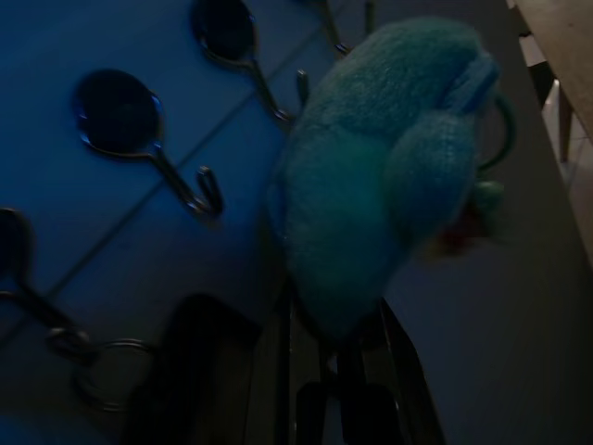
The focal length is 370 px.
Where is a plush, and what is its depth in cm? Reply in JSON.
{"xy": [380, 177], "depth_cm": 7.0}
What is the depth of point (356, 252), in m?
0.067
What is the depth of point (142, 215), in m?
0.095
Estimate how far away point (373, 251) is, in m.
0.067
